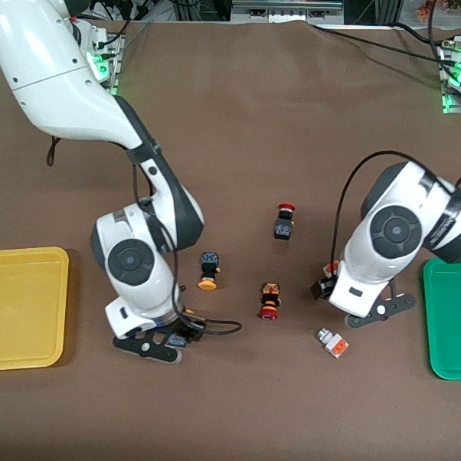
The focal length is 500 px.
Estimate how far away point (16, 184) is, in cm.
118.1
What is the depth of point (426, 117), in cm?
123.6
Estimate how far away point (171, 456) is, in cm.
98.6
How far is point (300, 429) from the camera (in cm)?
100.2
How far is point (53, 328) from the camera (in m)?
1.052
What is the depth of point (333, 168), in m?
1.193
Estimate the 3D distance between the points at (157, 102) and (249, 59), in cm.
26.0
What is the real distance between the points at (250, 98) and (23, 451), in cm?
93.8
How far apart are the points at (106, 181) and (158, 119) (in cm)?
20.2
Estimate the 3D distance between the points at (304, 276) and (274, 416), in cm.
30.8
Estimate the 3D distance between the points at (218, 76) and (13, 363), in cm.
82.4
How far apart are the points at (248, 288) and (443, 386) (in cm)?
45.9
